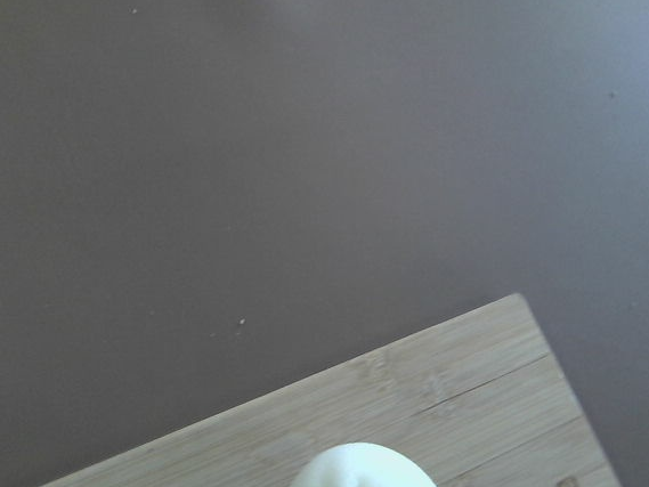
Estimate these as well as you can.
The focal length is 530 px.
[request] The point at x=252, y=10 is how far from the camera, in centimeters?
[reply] The depth is 34.9cm.
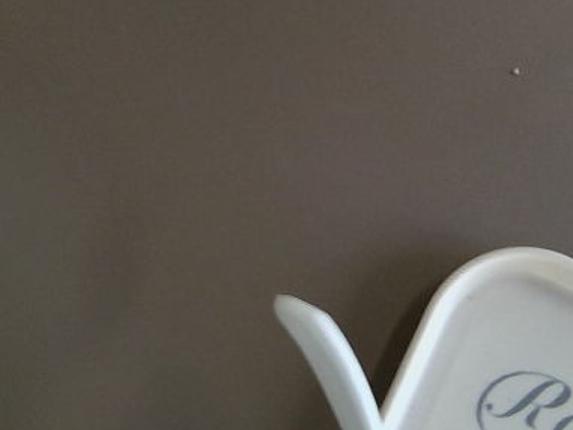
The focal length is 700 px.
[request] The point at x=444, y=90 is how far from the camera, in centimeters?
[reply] The depth is 24.0cm.
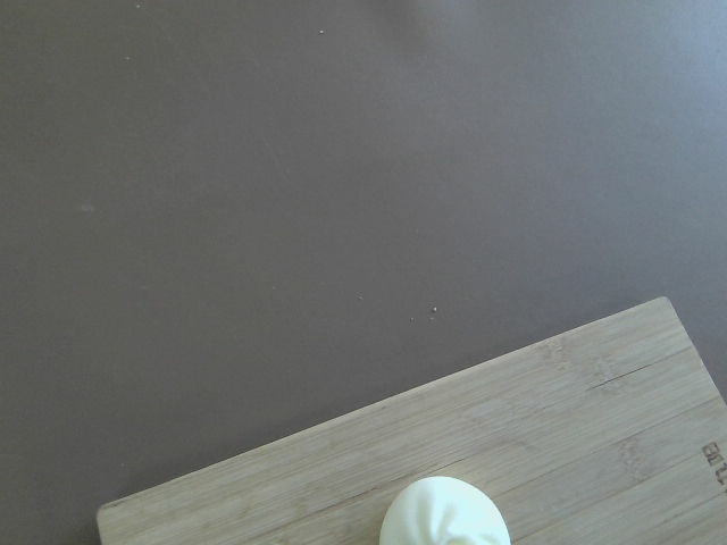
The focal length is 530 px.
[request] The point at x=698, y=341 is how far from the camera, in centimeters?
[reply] The depth is 33.4cm.
